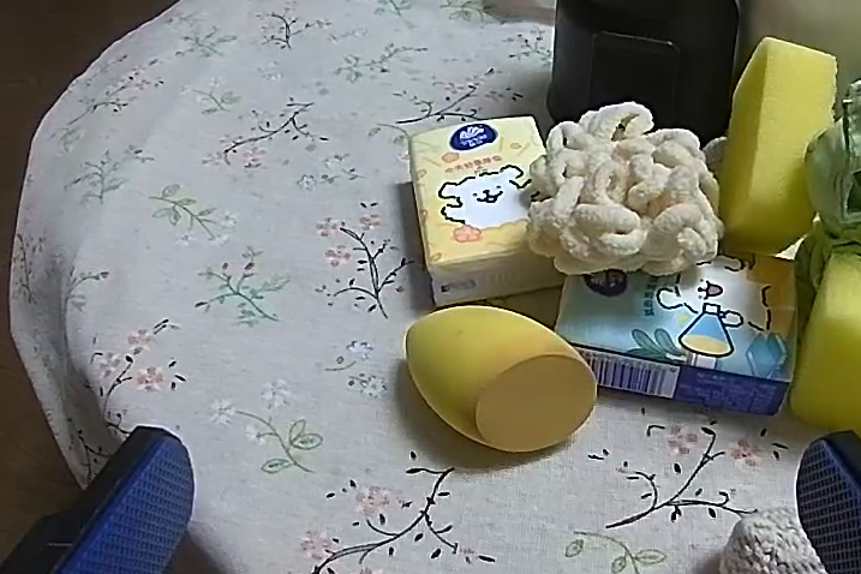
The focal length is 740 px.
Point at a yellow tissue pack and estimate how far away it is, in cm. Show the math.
Position in the image: (480, 211)
Edge pixels: (416, 219), (524, 203)
Size in pixels = √((524 − 416)² + (219 − 203)²) = 109 px
Real size ≈ 3.8 cm
Distance from the camera = focal length × real size ÷ size in pixels = 740 × 3.8 ÷ 109 = 25.8 cm
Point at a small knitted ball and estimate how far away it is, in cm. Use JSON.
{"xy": [775, 554], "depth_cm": 15.9}
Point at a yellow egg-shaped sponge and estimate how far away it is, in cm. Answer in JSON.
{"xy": [498, 380], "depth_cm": 19.5}
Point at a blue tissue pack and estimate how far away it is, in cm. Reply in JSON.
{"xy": [679, 344], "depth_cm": 21.2}
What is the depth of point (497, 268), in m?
0.250
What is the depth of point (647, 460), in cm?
21.2
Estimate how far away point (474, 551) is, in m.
0.192
